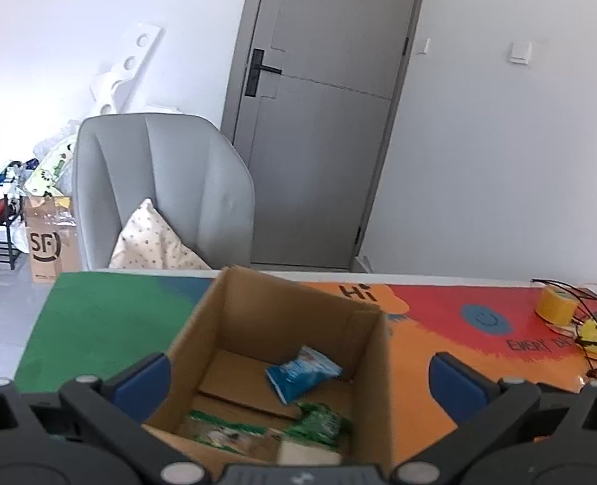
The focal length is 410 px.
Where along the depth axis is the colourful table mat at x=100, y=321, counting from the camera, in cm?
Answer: 41.5cm
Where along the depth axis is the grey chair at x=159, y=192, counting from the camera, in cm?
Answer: 90.1cm
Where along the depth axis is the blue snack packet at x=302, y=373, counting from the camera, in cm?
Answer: 36.0cm
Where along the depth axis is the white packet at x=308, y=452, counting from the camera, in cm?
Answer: 27.3cm
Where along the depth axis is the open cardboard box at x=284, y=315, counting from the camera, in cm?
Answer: 38.4cm
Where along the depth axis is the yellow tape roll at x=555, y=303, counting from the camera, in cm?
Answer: 62.7cm
